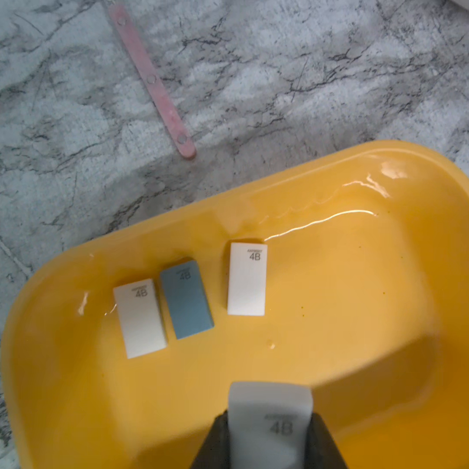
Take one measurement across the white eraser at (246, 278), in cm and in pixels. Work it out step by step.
Physical size: about 2.4 cm
Edges: (228, 278), (265, 279)
Apparent size = sqrt((265 - 228)^2 + (279 - 278)^2) = 37 px
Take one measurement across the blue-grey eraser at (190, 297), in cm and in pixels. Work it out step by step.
Physical size: about 2.5 cm
Edges: (167, 304), (205, 294)
Apparent size = sqrt((205 - 167)^2 + (304 - 294)^2) = 39 px
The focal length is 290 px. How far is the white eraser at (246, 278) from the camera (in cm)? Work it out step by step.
Depth = focal length * physical size / apparent size = 290 * 2.4 / 37 = 18.8 cm
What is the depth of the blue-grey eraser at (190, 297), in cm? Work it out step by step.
Depth = focal length * physical size / apparent size = 290 * 2.5 / 39 = 18.6 cm
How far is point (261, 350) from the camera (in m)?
0.193
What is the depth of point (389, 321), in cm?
19.5
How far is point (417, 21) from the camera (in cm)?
20.6
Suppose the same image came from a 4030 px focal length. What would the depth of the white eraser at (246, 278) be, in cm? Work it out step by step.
Depth = focal length * physical size / apparent size = 4030 * 2.4 / 37 = 261.4 cm
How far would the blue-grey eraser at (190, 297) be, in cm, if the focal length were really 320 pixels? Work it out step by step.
Depth = focal length * physical size / apparent size = 320 * 2.5 / 39 = 20.5 cm
